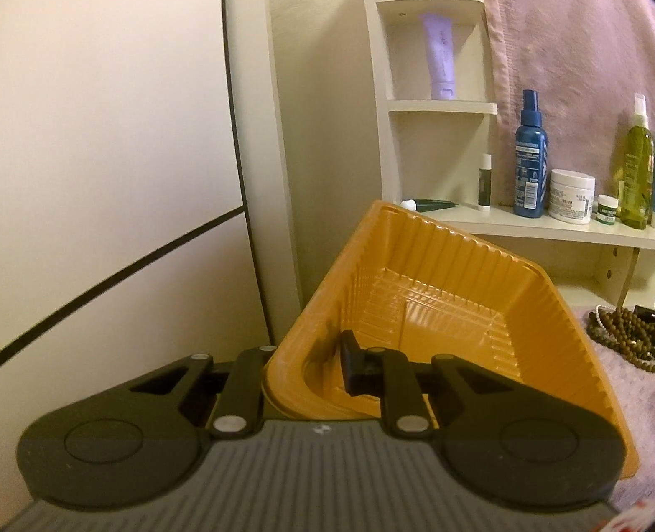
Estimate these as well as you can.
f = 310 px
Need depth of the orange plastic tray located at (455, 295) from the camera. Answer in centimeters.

31.6

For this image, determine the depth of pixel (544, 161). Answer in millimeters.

284

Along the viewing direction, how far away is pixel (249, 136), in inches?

16.0

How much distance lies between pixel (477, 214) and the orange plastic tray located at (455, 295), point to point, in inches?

4.2

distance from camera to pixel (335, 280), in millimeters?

162

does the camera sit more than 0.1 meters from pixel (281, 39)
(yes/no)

yes

